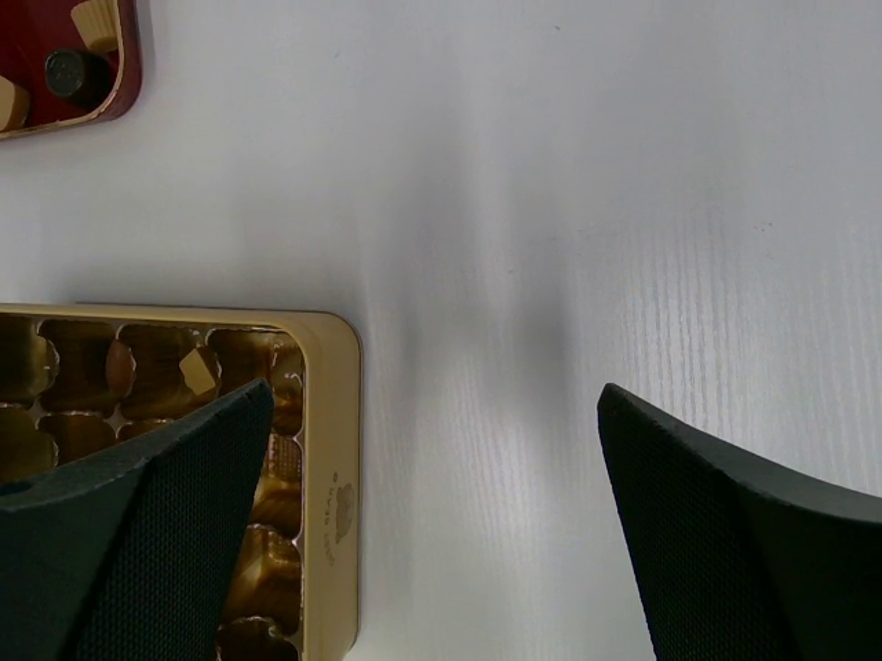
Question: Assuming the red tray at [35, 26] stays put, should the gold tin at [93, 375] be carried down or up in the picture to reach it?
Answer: Up

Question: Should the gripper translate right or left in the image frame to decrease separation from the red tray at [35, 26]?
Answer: Left

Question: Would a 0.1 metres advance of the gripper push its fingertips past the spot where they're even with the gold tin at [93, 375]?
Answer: Yep

